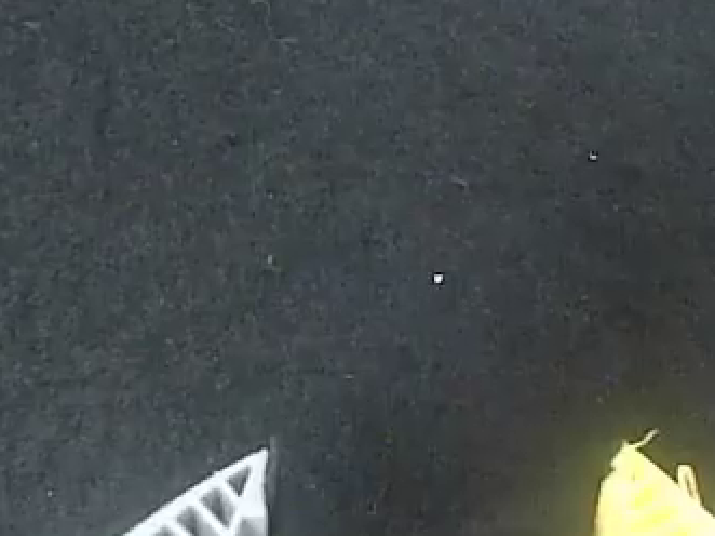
Looking through the camera, the surface at (208,465) is about 185 mm away.
The surface at (538,493) appears at a camera distance of 189 mm.
The distance from the camera to the surface at (1,63) is 221 mm.
Seen from the camera, of the surface at (441,1) and the surface at (160,498) the further one is the surface at (441,1).
The straight-line distance between the surface at (195,16) and the surface at (160,498) is 113 mm.
The real-world distance between the surface at (538,493) and the surface at (208,465) is approximately 64 mm.
The z-distance from the camera to the surface at (372,22) is 237 mm.
The surface at (195,16) sits 233 mm from the camera.
